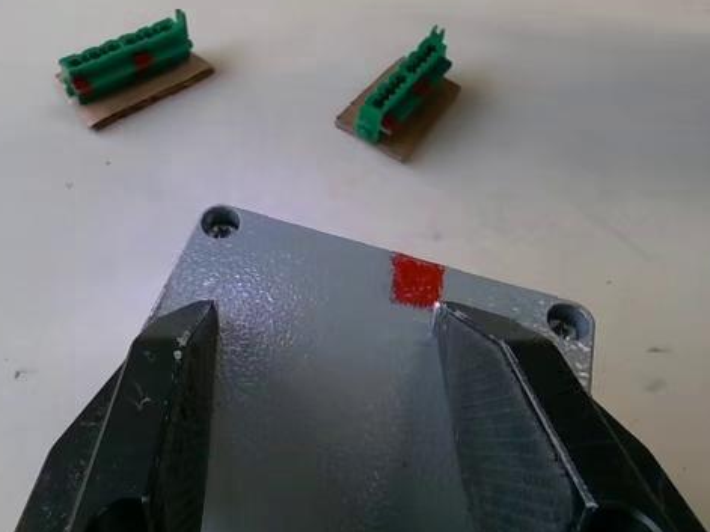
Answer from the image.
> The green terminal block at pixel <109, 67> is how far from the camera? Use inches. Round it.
approx. 8in
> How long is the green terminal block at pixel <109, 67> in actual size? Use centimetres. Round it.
approx. 5cm
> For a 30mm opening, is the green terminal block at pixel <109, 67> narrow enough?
yes
